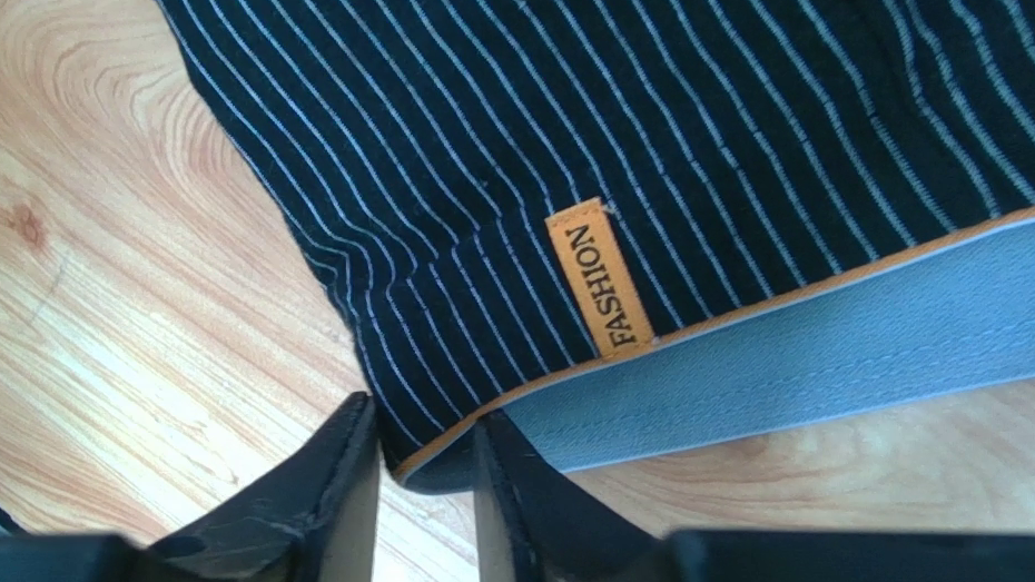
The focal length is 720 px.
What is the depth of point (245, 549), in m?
0.074
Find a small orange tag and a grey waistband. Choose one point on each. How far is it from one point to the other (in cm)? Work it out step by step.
Small orange tag: at (602, 278), depth ≈ 12.7 cm
Grey waistband: at (898, 327), depth ≈ 11.6 cm
Gap across the image ≈ 4.7 cm
Depth gap = 12.7 - 11.6 = 1.1 cm
Total distance = sqrt(gap across the image^2 + depth gap^2) = sqrt(4.7^2 + 1.1^2) = 4.8 cm
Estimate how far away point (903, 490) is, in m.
0.124
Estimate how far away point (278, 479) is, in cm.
10.2
